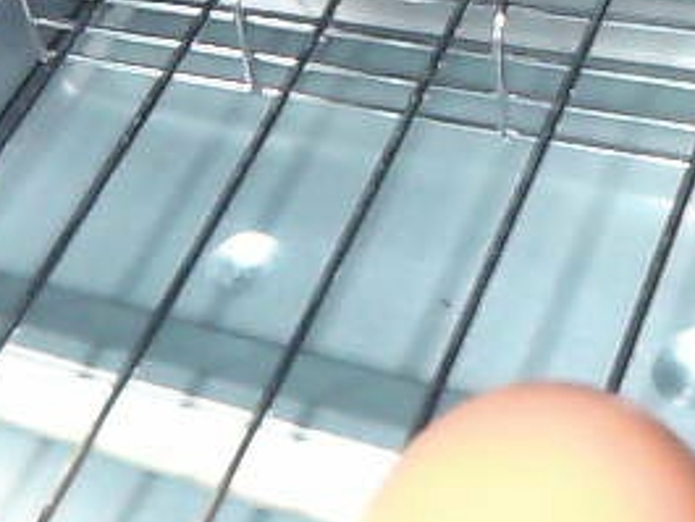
Which of the point at (40, 187) and the point at (321, 389) is at the front, depth-wise? Reply in plain English.
Between the point at (40, 187) and the point at (321, 389), the lens is nearest to the point at (321, 389).
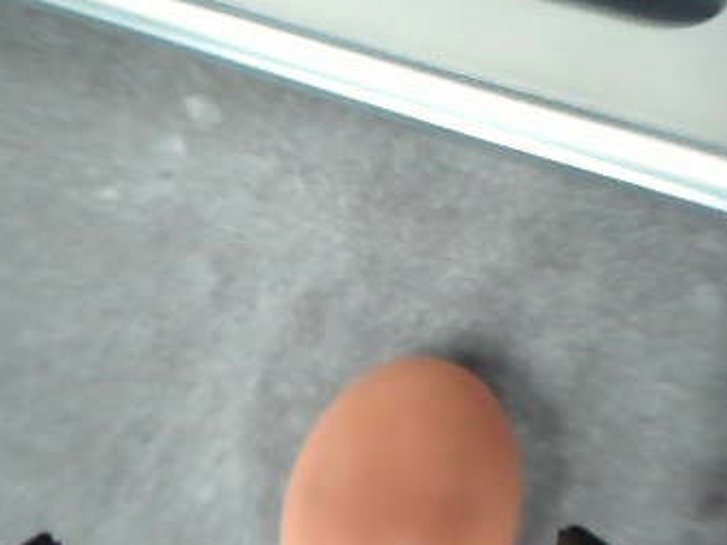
Which of the egg seen at (400, 513) and the point at (476, 259) is at the front, depth-wise? Reply in plain English.
Between the egg seen at (400, 513) and the point at (476, 259), the lens is nearest to the egg seen at (400, 513).
